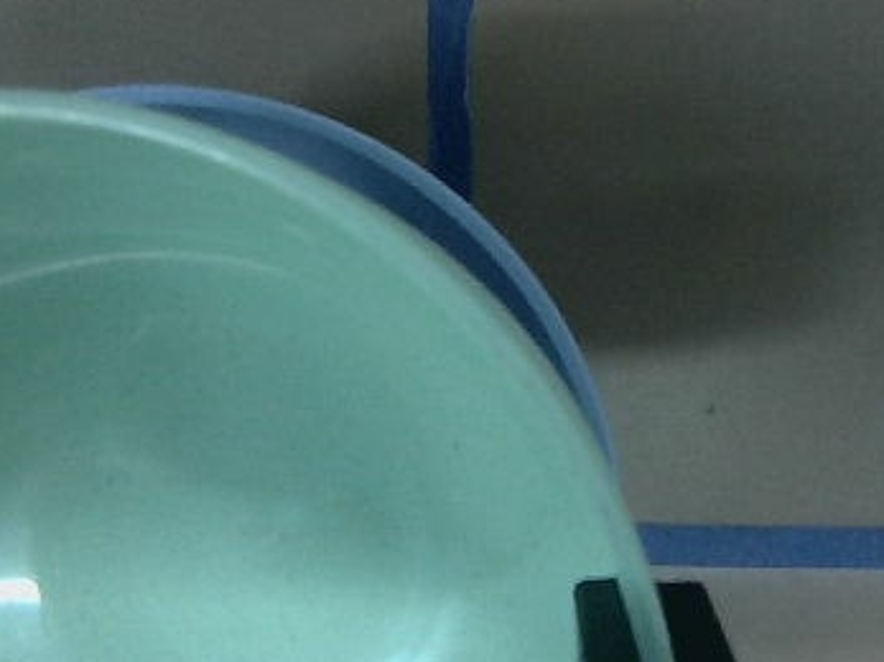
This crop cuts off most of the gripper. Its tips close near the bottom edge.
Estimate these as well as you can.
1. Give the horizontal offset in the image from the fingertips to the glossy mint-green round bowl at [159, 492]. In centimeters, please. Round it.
left 8
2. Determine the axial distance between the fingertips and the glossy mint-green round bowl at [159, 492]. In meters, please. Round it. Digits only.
0.04
